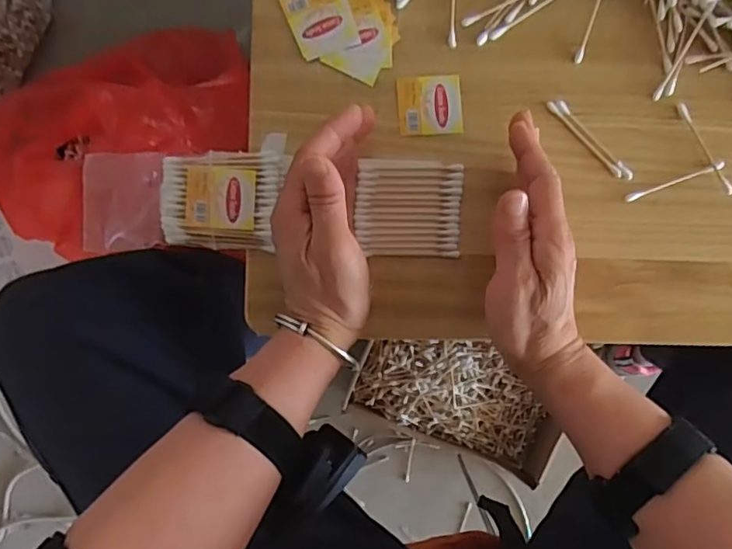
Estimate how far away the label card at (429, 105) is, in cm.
40.0
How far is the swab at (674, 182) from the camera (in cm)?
40.6
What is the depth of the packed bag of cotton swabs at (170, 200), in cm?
38.7
